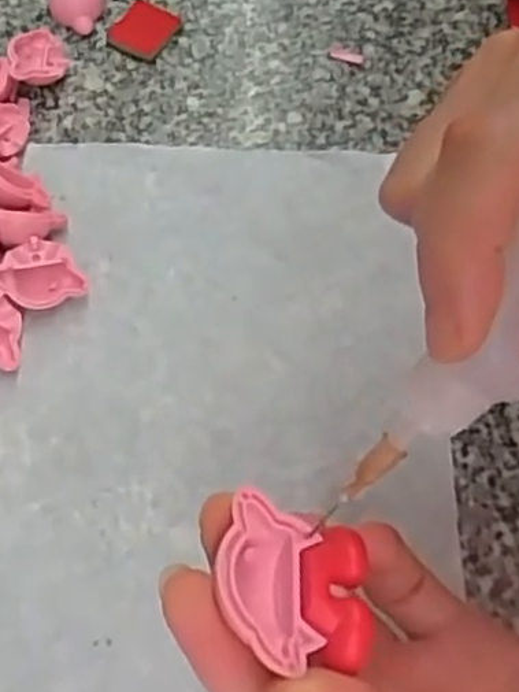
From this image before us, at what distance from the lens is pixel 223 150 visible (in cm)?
37.8

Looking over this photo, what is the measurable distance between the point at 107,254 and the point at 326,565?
0.618ft

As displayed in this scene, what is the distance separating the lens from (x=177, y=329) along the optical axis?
342mm

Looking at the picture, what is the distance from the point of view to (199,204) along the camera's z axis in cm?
36.5

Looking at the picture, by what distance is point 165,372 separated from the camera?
1.099 ft

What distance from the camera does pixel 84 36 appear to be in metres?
0.397

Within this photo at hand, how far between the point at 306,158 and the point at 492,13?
0.130m

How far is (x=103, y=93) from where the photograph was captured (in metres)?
0.385

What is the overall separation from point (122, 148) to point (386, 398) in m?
0.156

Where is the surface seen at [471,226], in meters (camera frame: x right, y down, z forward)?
(0.039, -0.023, 0.164)

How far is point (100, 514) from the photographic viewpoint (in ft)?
1.033

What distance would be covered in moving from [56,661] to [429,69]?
298mm

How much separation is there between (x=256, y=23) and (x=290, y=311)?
0.158 m

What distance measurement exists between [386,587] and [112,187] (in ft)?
0.664

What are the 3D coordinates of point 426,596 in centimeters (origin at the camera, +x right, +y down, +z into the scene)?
(4.3, 6.4, 24.8)

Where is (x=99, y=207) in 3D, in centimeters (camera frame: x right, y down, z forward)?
(-7.0, -6.1, 36.2)

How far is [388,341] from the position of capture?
0.346 m

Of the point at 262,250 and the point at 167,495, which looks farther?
the point at 262,250

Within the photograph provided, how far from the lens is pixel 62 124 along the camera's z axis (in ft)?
1.239
